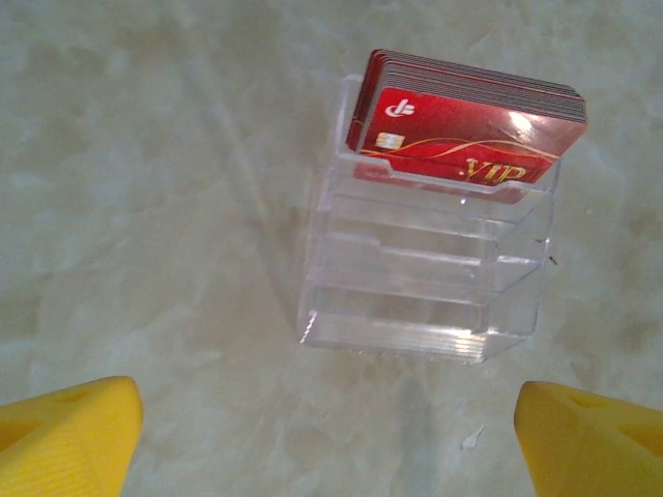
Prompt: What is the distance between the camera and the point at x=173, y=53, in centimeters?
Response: 22.9

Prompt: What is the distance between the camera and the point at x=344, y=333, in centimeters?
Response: 21.9

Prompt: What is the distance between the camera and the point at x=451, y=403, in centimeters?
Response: 22.1

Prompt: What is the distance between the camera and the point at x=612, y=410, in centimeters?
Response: 7.5

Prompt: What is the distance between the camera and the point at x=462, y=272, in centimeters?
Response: 23.2

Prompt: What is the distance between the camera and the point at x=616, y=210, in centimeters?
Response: 25.1

